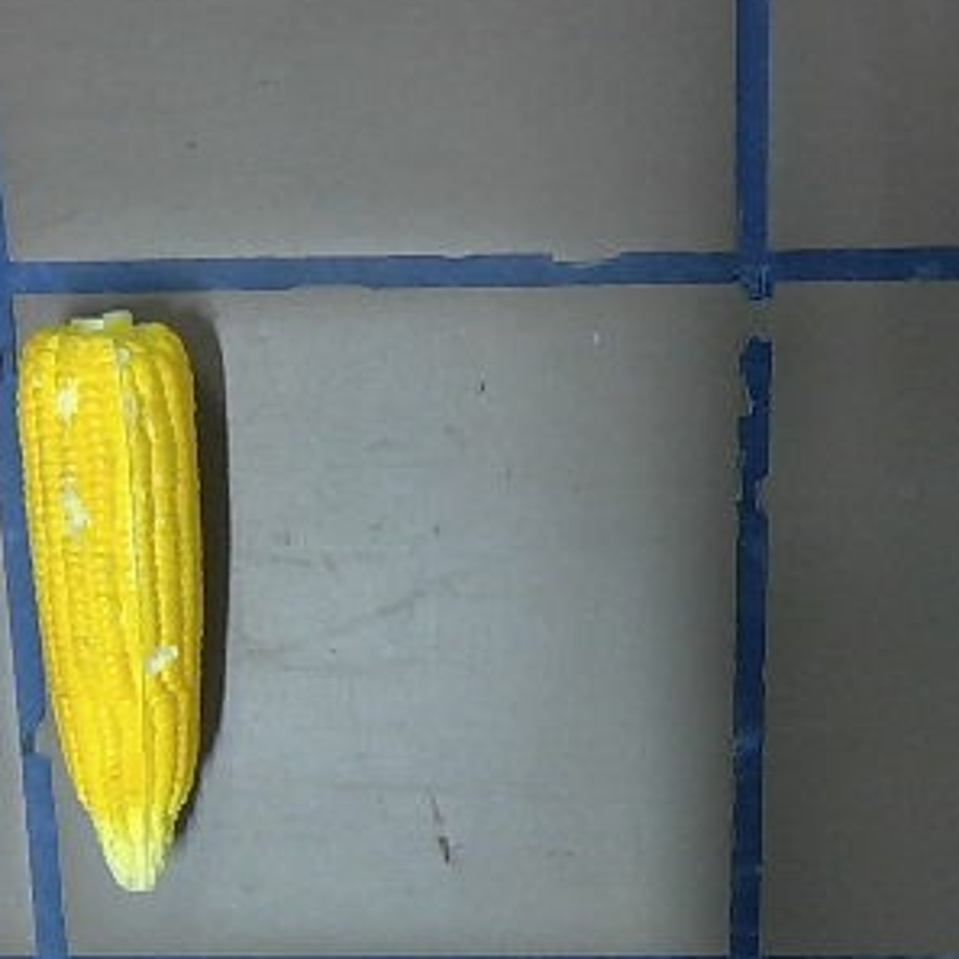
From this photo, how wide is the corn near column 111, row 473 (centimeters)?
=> 5
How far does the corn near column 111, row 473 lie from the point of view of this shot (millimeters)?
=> 439
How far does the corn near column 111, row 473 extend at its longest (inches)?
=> 7
